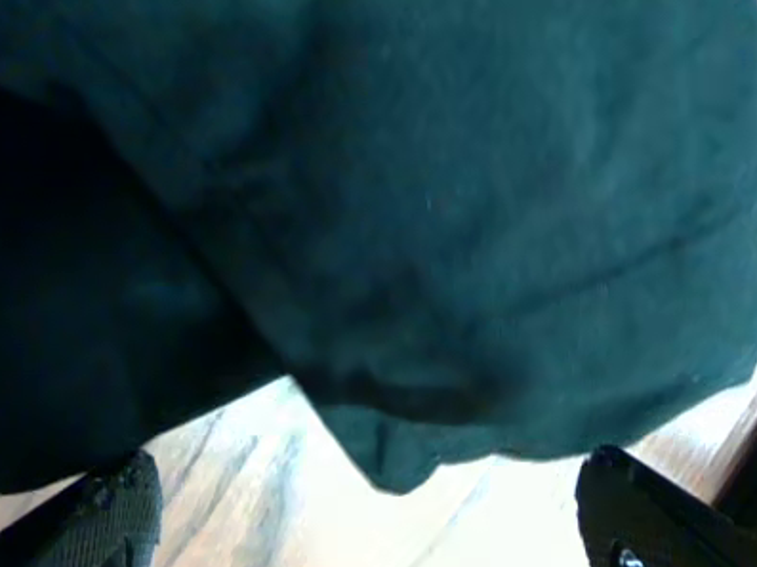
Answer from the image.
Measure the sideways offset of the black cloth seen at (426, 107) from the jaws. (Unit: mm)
7 right
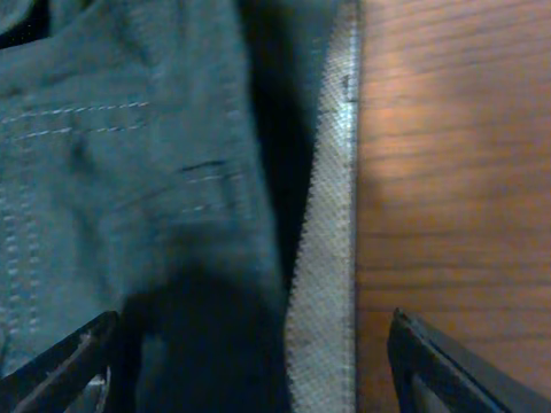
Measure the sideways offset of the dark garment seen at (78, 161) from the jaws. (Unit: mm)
60 left
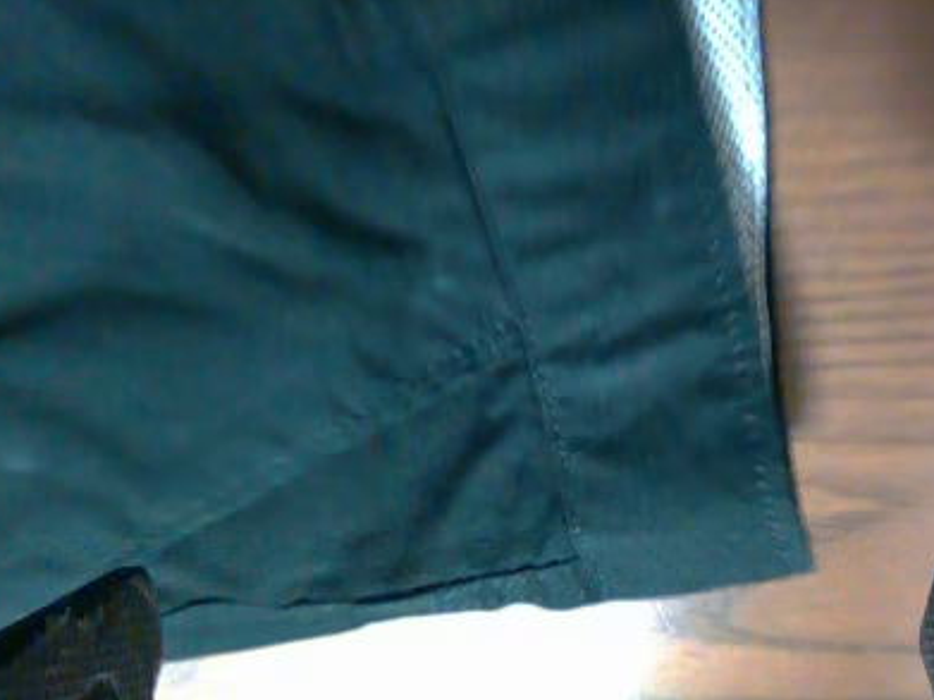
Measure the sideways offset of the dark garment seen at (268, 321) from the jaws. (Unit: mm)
55 left
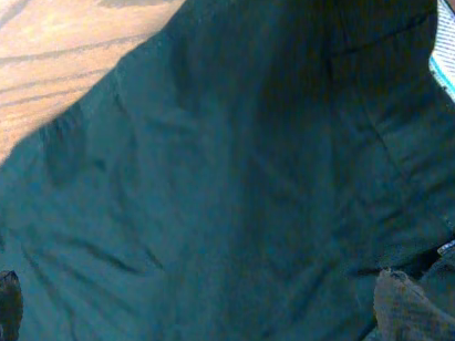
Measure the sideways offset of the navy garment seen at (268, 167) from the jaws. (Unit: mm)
43 right
